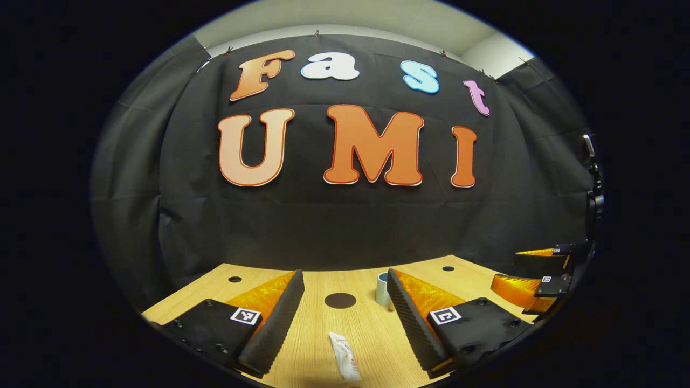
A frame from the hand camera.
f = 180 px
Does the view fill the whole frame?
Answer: No, it is a rounded fisheye view with black around it.
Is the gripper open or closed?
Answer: The gripper is open.
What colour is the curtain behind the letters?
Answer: Black
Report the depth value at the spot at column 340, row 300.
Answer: 14.3 inches
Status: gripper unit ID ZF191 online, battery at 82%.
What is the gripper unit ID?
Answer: ZF191
